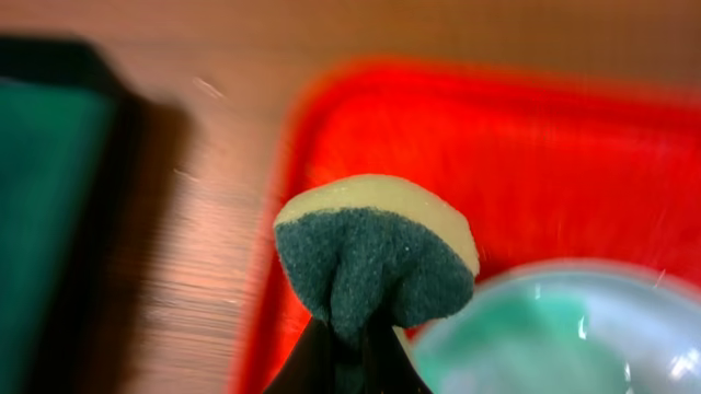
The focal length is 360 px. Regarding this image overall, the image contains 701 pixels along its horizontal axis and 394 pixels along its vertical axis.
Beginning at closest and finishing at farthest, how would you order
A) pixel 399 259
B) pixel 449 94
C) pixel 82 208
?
pixel 399 259
pixel 82 208
pixel 449 94

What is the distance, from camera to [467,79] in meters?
0.20

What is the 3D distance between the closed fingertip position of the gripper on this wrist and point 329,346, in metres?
0.02

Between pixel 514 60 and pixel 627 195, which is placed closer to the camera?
pixel 627 195

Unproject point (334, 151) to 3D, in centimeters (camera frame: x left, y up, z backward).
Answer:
(0.9, 2.5, -19.1)

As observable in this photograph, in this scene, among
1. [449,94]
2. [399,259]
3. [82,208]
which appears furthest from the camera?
[449,94]

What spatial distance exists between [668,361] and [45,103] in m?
0.35

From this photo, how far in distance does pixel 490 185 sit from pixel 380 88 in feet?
0.26

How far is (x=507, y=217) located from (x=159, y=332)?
183 mm

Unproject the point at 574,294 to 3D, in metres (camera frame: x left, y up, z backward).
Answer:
(-0.104, -0.045, -0.163)

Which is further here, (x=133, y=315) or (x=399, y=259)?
(x=133, y=315)

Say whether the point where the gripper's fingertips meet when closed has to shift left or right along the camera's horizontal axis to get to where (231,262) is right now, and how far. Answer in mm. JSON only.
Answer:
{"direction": "left", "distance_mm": 60}

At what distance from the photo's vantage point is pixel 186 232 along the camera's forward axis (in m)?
0.19

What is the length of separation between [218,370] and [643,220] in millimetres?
219

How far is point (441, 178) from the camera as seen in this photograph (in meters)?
0.18

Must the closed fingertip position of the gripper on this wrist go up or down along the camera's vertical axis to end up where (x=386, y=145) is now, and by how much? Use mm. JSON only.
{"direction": "up", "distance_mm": 62}

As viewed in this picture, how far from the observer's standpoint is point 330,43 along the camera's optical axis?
0.692 feet

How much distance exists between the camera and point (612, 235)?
6.74 inches

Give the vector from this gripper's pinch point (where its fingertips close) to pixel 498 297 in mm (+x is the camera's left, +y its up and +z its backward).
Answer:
(-70, -13, -70)

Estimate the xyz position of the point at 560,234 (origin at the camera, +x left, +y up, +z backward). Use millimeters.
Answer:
(-102, -18, -173)

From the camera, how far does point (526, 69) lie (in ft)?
0.65

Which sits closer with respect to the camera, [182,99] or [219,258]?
[219,258]

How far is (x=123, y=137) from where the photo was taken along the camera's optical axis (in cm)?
18.7

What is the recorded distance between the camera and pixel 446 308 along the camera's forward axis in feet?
0.30

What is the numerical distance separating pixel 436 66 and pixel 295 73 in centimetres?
8.2

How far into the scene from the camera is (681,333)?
0.15 m

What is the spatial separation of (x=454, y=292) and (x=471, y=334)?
8.8cm
